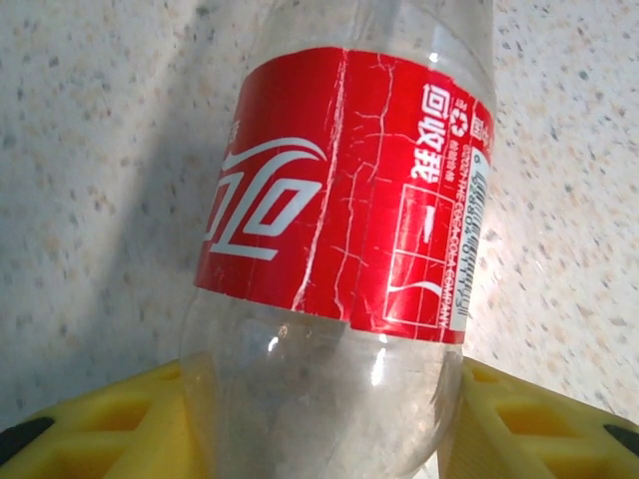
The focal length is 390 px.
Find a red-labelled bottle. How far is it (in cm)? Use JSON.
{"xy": [344, 239], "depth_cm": 6.0}
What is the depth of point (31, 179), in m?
0.113
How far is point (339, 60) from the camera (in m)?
0.064
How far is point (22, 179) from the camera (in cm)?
11.3
